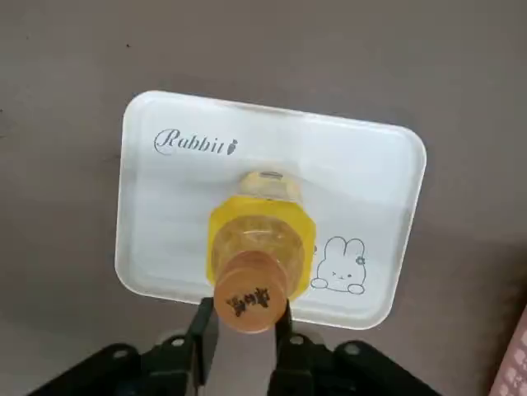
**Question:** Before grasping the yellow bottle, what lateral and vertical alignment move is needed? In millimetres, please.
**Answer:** Adjust 7 millimeters to the right and 38 millimeters up.

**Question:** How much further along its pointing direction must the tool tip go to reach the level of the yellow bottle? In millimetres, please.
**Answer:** 9 millimeters along the approach axis.

